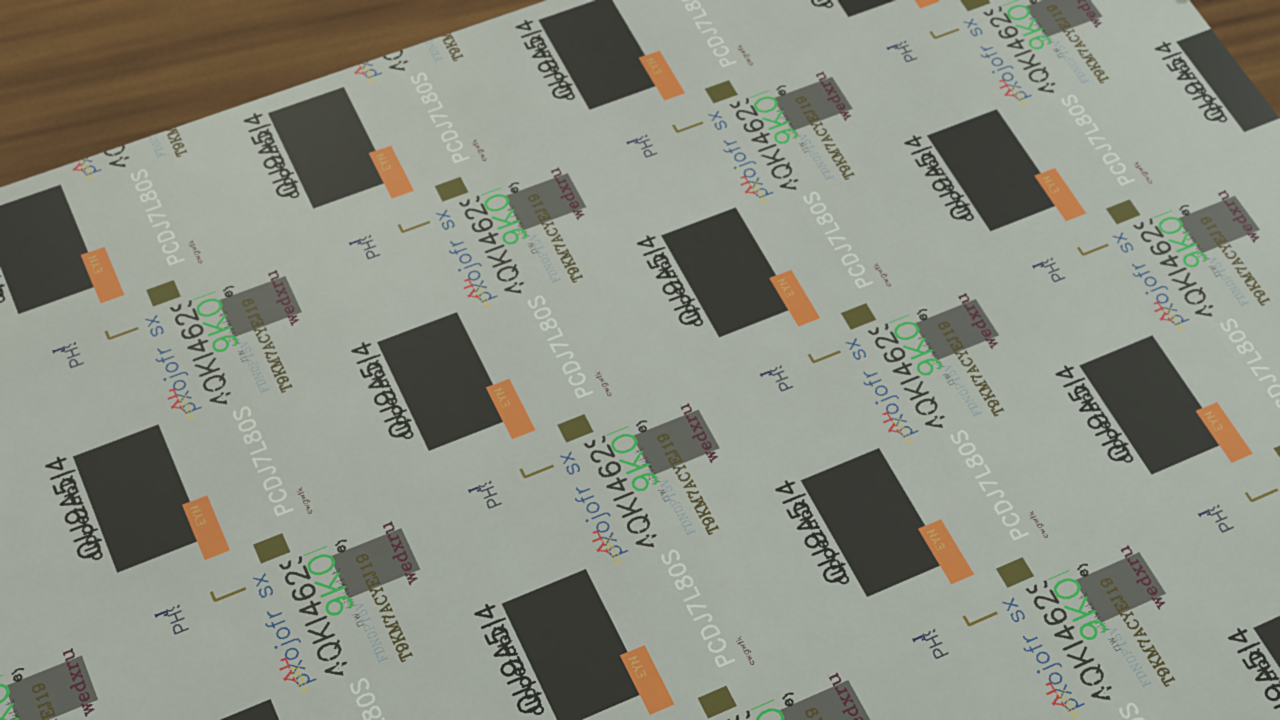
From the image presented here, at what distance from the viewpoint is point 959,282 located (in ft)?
1.210

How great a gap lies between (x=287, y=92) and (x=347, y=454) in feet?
0.244

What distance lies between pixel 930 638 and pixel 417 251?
0.354ft

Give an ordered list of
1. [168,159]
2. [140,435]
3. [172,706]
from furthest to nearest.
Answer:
[168,159] > [140,435] > [172,706]

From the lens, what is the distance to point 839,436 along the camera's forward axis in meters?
0.353

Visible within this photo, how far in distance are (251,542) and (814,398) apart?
93 mm

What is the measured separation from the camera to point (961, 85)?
15.38 inches

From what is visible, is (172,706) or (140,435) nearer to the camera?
(172,706)

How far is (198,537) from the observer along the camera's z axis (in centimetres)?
34.1

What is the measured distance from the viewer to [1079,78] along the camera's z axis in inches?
15.44

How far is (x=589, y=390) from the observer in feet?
1.169

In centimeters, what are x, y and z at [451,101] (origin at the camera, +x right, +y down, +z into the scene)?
(-3.3, -4.6, 38.6)

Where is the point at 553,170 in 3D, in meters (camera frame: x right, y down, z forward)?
(-0.015, -0.033, 0.379)

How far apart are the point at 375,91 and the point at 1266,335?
0.522 feet

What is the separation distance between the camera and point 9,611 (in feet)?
1.095

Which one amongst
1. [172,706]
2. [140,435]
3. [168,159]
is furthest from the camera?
[168,159]

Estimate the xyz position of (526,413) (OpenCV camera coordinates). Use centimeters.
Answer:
(-1.8, 0.9, 35.4)

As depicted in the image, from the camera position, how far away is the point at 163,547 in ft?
1.115

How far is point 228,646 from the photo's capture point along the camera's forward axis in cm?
33.1

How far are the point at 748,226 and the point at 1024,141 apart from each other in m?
0.053

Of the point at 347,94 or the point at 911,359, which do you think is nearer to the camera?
the point at 911,359

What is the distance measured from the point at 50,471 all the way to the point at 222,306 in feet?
0.130
